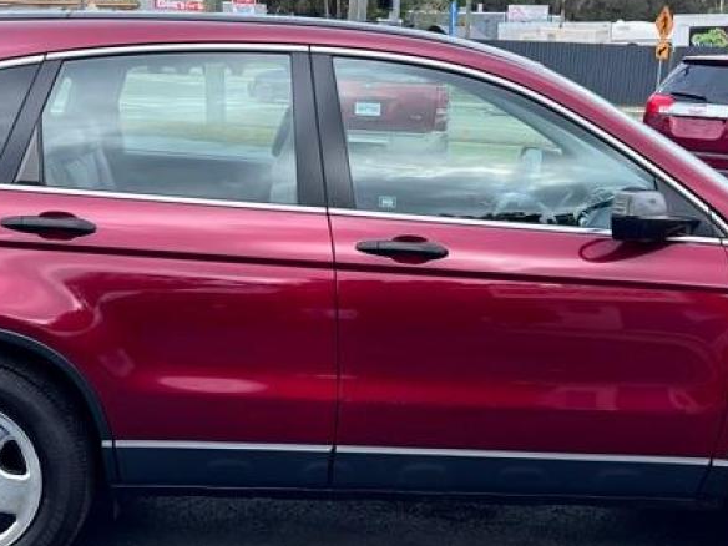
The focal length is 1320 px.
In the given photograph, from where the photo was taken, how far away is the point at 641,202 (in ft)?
12.9

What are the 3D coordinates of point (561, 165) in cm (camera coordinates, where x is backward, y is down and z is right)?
(-417, -34, 62)

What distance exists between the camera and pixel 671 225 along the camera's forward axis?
396cm

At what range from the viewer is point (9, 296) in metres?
3.96

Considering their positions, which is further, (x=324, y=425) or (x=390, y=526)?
(x=390, y=526)

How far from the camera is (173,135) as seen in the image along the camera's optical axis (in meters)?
4.14

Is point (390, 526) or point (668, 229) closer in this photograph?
point (668, 229)

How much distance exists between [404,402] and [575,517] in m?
1.34

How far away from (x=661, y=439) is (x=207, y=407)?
55.6 inches

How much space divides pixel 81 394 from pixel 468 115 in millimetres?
1491

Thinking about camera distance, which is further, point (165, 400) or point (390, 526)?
point (390, 526)

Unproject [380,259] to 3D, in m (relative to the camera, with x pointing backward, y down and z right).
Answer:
(-3.98, -0.04, 0.05)

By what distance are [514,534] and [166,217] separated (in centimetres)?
182

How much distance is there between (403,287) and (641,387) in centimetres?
80

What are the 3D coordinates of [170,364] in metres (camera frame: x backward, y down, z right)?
(-4.02, 0.28, -0.59)

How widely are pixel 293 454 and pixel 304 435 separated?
0.07m

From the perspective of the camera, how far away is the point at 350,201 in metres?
4.04

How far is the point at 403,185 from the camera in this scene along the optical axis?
4088 mm

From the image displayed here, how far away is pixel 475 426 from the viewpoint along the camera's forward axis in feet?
13.3

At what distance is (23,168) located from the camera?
4061 millimetres

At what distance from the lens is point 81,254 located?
3976mm
